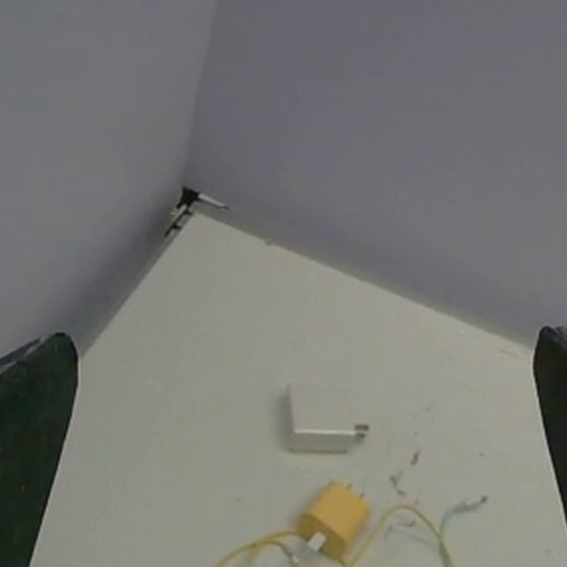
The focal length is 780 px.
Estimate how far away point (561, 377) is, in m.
0.132
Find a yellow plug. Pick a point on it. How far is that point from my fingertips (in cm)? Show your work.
Where the fingertips would meet: at (308, 342), depth ≈ 14.8 cm
Yellow plug: at (335, 515), depth ≈ 60.6 cm
Ahead = object depth − fingertip depth = 60.6 − 14.8 = 45.8 cm
Right of the fingertips ≈ -0.4 cm
Down from the fingertips ≈ 21.1 cm
Total distance = √(ahead² + right² + down²) = √(45.8² + (-0.4)² + 21.1²) = 50.4 cm
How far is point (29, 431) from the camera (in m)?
0.123
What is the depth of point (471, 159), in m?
0.791
